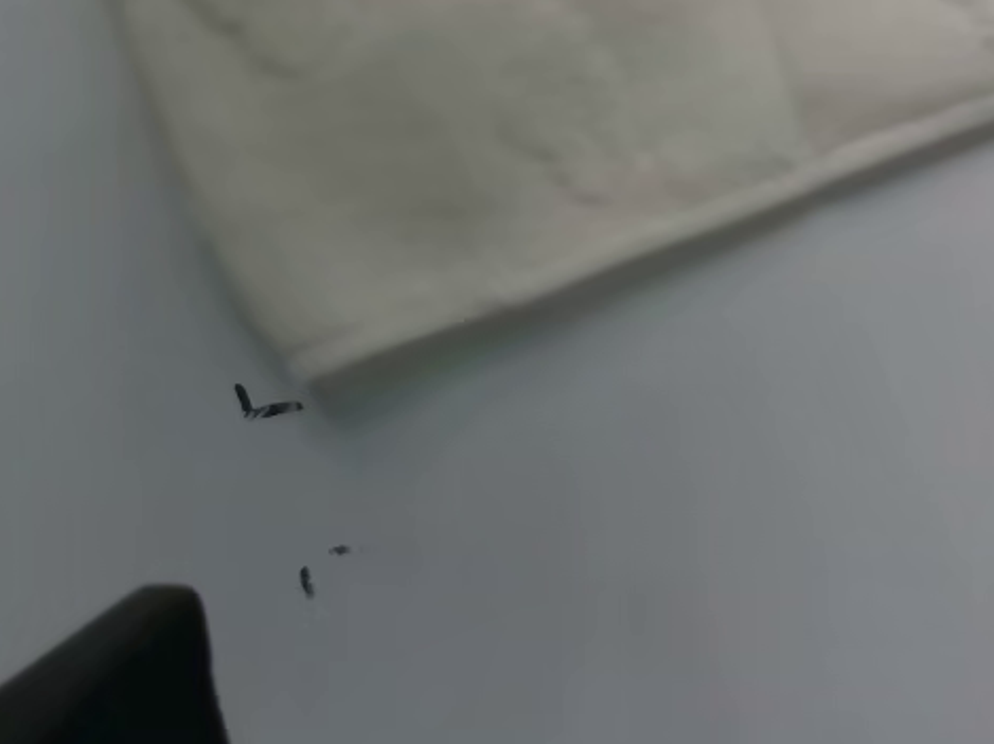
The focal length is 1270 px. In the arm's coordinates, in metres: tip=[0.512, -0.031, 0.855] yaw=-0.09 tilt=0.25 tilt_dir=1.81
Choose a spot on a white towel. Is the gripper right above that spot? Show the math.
White towel: at (482, 39)
Where the gripper would land: (741, 351)
Offset right in the picture ≈ -0.048 m
Offset up in the picture ≈ 0.059 m
Picture right, in the arm's axes = (cos(yaw), sin(yaw)) = (cos(-0.09), sin(-0.09)) = (0.996, -0.090)
Picture up, in the arm's axes = (-sin(yaw), cos(yaw)) = (0.090, 0.996)
Move = offset right × picture right + offset up × picture up = -0.048 × (0.996, -0.090) + 0.059 × (0.090, 0.996) = (-0.042, 0.063) m
Goal = tip + move = (0.512, -0.031) + (-0.042, 0.063) = (0.470, 0.032) m
Length of the move = √((-0.042)² + 0.063²) = 0.076 m
Lined up (within 0.02 m)? 0.076 ≥ 0.02, so no
